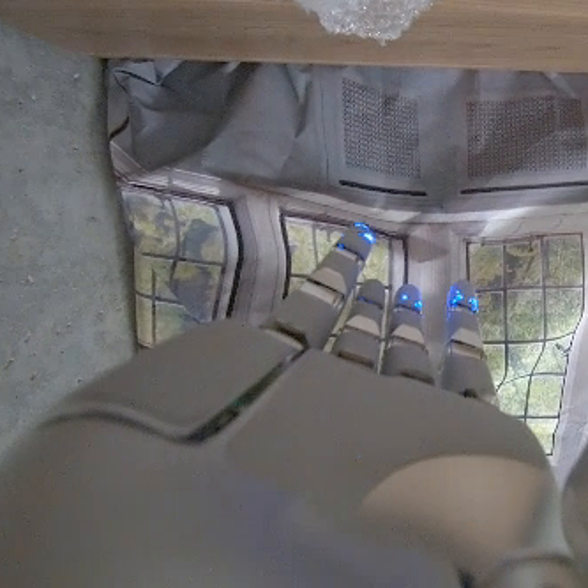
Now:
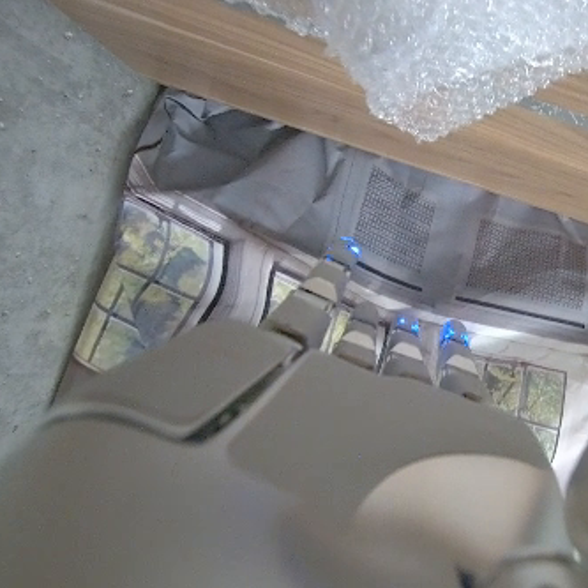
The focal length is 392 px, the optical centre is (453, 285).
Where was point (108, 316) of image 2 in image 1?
[153, 302]
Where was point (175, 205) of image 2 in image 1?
[169, 181]
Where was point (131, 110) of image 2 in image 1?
[86, 95]
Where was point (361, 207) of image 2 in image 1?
[343, 127]
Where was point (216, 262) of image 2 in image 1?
[227, 224]
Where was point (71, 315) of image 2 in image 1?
[122, 309]
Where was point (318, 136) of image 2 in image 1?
[278, 64]
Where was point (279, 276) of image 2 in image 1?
[289, 220]
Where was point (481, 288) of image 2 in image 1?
[483, 175]
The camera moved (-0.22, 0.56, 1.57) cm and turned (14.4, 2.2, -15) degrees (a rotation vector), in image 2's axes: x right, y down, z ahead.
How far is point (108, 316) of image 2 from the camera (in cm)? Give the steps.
Match in image 1: (153, 302)
Lens distortion: small
Corrected for the turn = (153, 302) rotated by (-14.4, -2.2, 15) degrees = (116, 319)
Disparity in x = 116 − 108 = 8 px, too small to triangulate
Estimated depth ≈ 52.6 cm
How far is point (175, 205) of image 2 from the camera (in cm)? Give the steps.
Match in image 1: (169, 181)
Lens distortion: small, but non-square pixels can throw off triangulation
Estimated depth ≈ 51.2 cm
